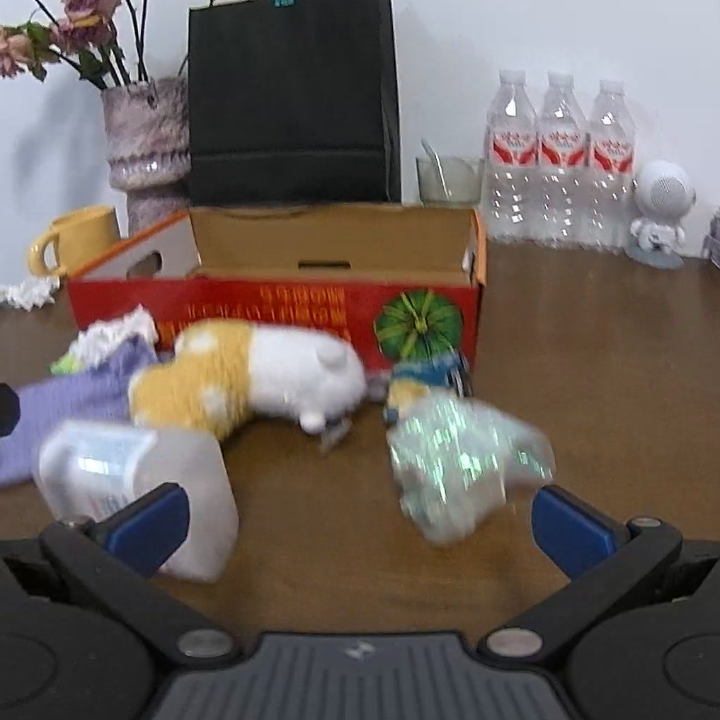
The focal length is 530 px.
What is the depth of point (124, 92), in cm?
56.7
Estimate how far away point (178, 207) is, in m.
0.68
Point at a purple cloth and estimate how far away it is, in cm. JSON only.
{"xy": [95, 391], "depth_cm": 30.3}
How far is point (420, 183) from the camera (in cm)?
63.1
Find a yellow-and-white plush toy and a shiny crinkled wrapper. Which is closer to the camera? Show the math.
Yellow-and-white plush toy: pixel (229, 372), depth ≈ 29.3 cm
Shiny crinkled wrapper: pixel (457, 452), depth ≈ 21.6 cm
Depths: 21.6 < 29.3
Answer: shiny crinkled wrapper
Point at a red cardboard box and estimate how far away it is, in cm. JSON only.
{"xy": [233, 254], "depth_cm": 59.0}
